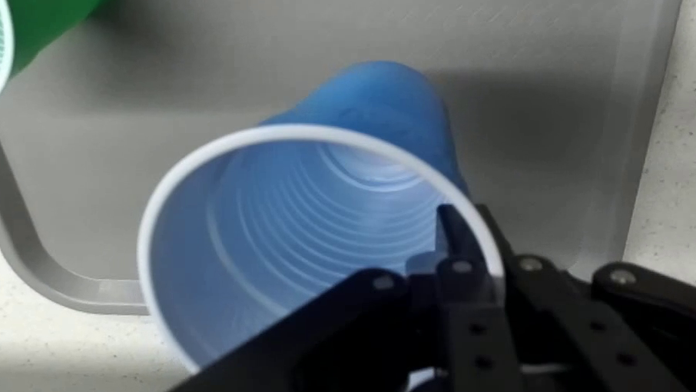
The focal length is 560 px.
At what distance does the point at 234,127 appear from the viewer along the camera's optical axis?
1.126 ft

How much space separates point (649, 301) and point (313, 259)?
11.6cm

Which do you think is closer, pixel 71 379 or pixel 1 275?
pixel 1 275

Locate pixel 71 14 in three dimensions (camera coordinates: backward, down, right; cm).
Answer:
(-25.7, -8.3, -12.6)

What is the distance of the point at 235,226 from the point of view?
7.29 inches

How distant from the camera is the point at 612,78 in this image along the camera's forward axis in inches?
11.82

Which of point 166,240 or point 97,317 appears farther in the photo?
point 97,317

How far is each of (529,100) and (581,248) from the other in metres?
0.111

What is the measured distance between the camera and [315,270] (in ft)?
0.658

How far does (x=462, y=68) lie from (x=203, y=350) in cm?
21.3

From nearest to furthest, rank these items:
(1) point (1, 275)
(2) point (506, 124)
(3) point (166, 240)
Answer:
(3) point (166, 240) → (2) point (506, 124) → (1) point (1, 275)

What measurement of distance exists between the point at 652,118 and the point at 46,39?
0.981 feet

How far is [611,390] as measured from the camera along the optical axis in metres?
0.081

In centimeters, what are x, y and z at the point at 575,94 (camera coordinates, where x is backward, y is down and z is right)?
(-30.7, -5.7, 12.7)

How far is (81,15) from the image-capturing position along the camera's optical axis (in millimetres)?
273

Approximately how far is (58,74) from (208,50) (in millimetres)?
95

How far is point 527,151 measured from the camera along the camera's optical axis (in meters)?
0.328

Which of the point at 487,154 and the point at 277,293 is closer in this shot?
the point at 277,293

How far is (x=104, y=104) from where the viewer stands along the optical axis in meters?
0.344

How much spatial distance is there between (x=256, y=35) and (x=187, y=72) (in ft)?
0.161

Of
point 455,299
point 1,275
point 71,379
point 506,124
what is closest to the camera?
point 455,299

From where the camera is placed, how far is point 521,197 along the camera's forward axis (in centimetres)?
34.5

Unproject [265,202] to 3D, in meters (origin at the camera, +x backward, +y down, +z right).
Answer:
(-0.200, 0.002, -0.029)
